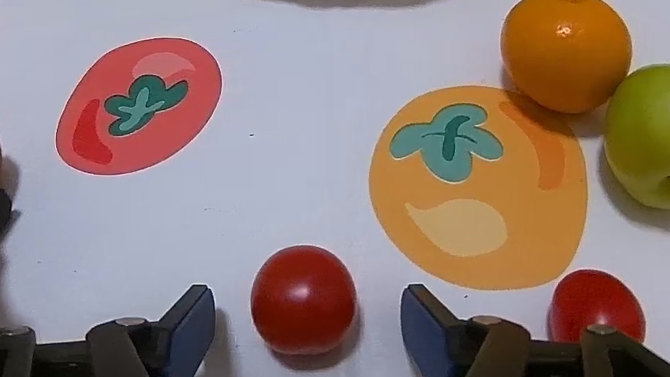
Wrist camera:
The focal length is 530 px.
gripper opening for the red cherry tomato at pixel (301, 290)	30 millimeters.
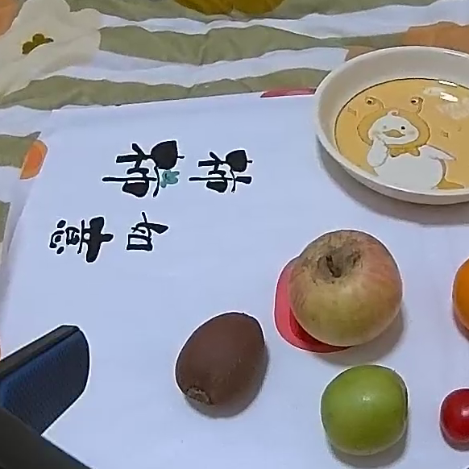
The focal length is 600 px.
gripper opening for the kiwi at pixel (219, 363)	51 millimeters.
